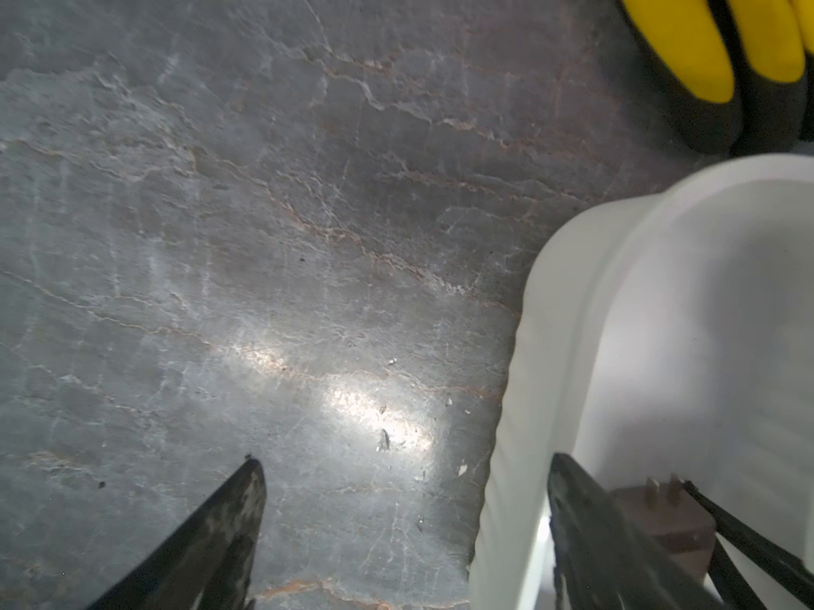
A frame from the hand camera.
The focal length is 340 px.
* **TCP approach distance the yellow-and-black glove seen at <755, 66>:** 0.084 meters
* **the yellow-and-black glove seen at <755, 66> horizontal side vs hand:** Right
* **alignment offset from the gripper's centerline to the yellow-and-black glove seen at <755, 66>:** 0.130 meters right and 0.103 meters up
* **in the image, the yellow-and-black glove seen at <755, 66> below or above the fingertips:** Above
